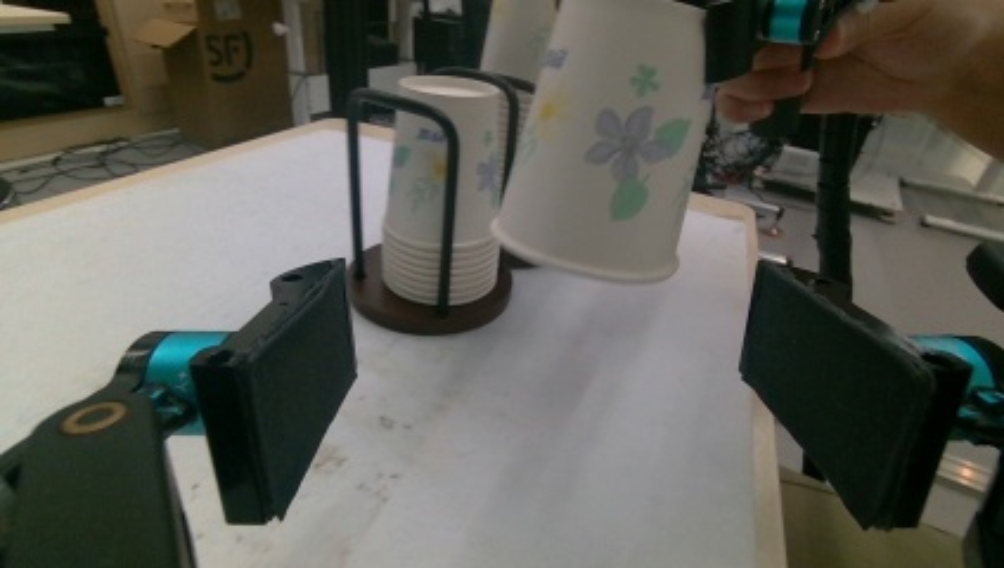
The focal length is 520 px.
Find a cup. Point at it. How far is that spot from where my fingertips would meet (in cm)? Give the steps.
Where the fingertips would meet: pixel (546, 318), depth: about 11.4 cm
Cup: pixel (597, 192), depth: about 15.9 cm
Ahead = object depth - fingertip depth = 15.9 - 11.4 = 4.5 cm
Right of the fingertips: about 2.0 cm
Down from the fingertips: about -3.6 cm
Distance = sqrt(ahead^2 + right^2 + down^2) = sqrt(4.5^2 + 2.0^2 + (-3.6)^2) = 6.1 cm
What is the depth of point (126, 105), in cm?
245.3
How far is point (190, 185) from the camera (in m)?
0.457
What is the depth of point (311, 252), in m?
0.373
